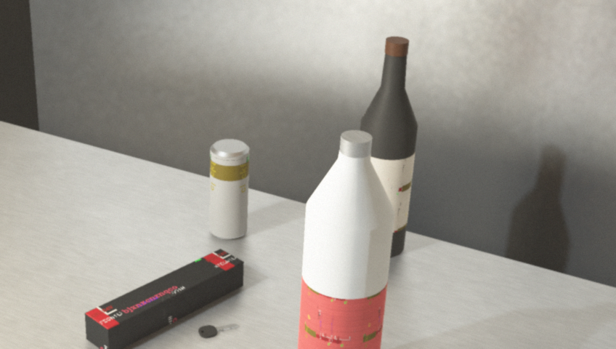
From the camera's viewpoint, is point (x=18, y=159) closer in than the bottle at (x=346, y=253)? (Y/N) -> N
Which is farther from the spot the photo was taken from, point (x=382, y=270) or the box at (x=163, y=300)? -> The box at (x=163, y=300) is the farther one.
What's the length of the vector from point (x=240, y=221) to the can at (x=229, y=188) in cm? -> I'd say 6 centimeters.
what depth is the can at (x=229, y=188) at
Measure in cm. -> 130 centimeters.
